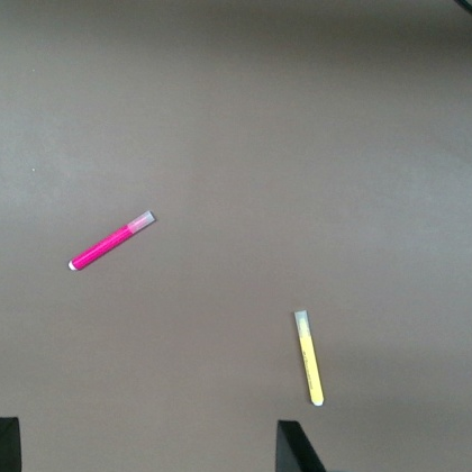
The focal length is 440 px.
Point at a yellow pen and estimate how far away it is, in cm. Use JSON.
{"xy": [308, 357], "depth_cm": 59.7}
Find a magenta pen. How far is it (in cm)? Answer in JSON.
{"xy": [111, 241], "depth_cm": 59.9}
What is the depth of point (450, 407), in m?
0.596
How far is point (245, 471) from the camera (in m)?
0.614
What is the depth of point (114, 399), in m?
0.617
